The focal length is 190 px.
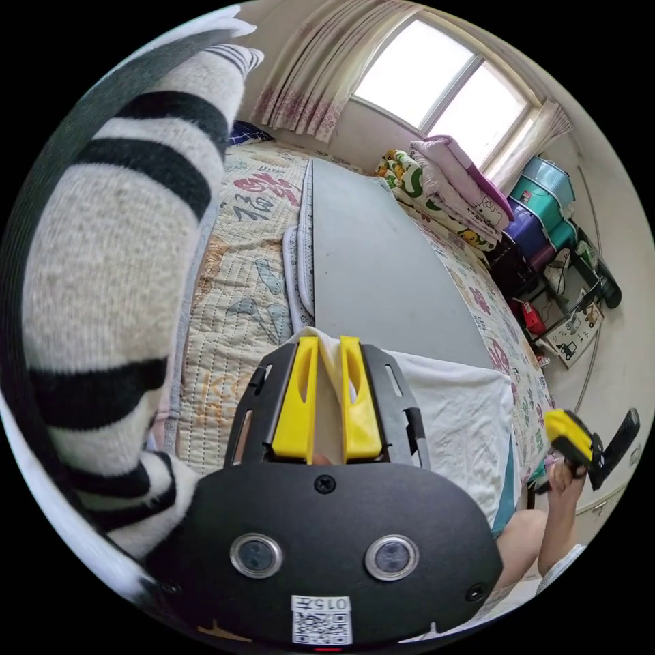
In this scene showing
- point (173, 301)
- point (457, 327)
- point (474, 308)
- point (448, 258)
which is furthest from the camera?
point (448, 258)

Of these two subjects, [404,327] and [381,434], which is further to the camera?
[404,327]

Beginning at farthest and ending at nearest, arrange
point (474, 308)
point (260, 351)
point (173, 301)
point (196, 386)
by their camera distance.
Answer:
point (474, 308) → point (260, 351) → point (196, 386) → point (173, 301)

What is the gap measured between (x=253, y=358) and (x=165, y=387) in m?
0.12

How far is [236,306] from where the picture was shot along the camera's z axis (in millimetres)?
257

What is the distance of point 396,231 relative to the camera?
0.61 meters

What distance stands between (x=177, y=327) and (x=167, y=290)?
0.115 feet

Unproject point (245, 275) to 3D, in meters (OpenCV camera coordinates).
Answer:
(-0.137, -0.096, 0.290)

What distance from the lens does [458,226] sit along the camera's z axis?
3.659ft

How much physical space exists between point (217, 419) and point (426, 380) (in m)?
0.29

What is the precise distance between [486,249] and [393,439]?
6.522 feet

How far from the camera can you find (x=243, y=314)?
0.26 meters

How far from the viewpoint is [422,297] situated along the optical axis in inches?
16.72

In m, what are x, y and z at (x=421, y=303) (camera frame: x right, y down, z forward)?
(0.211, -0.069, 0.406)

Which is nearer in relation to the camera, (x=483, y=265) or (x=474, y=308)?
(x=474, y=308)

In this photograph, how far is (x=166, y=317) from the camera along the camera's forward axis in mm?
119

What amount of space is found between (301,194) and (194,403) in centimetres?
64.8

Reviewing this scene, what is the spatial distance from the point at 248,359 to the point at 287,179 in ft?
2.31

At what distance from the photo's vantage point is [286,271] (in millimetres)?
324

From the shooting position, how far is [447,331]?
1.295 ft

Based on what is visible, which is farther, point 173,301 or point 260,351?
point 260,351

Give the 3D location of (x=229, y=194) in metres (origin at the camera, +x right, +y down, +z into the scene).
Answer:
(-0.260, -0.362, 0.382)

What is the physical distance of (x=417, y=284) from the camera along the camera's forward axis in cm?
44.7
